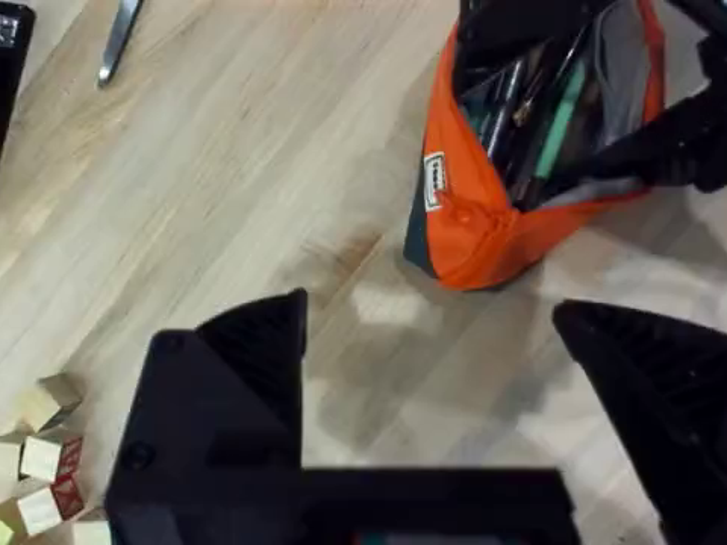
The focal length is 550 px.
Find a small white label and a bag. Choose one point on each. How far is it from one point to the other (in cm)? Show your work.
Small white label: pixel (435, 161), depth ≈ 35.2 cm
Bag: pixel (482, 233), depth ≈ 32.6 cm
Difference across the image ≈ 5.3 cm
Depth difference = 35.2 - 32.6 = 2.6 cm
Straight-line distance = sqrt(difference across the image^2 + depth difference^2) = sqrt(5.3^2 + 2.6^2) = 5.9 cm
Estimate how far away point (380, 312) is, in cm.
41.3
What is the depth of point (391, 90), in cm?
42.2
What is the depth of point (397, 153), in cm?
41.8
